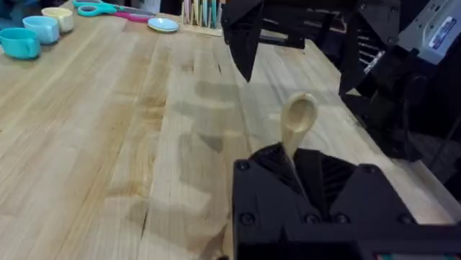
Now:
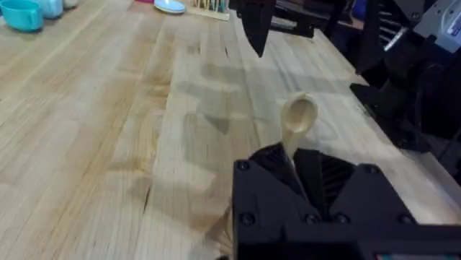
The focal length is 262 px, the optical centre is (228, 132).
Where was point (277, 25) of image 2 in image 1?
[268, 38]
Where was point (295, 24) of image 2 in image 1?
[286, 36]
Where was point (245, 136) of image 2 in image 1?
[239, 154]
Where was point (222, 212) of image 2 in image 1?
[218, 232]
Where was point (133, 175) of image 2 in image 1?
[131, 199]
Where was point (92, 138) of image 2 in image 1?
[90, 164]
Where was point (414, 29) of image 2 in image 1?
[398, 44]
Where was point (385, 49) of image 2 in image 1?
[365, 70]
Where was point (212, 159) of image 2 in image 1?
[207, 180]
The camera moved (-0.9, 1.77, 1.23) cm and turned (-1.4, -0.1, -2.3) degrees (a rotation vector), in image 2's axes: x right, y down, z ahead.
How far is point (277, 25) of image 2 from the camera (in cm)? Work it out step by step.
Match in image 1: (268, 38)
Lens distortion: small
Without the rotation = (268, 38) rotated by (1.4, 0.1, 2.3) degrees = (273, 32)
Shift in y = 32 - 25 = 7 px, too small to triangulate
Depth by eye ≈ 78.3 cm
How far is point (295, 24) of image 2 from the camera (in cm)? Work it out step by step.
Match in image 1: (286, 36)
Lens distortion: small
Without the rotation = (286, 36) rotated by (1.4, 0.1, 2.3) degrees = (291, 31)
Shift in y = 31 - 24 = 7 px, too small to triangulate
Depth by eye ≈ 82.2 cm
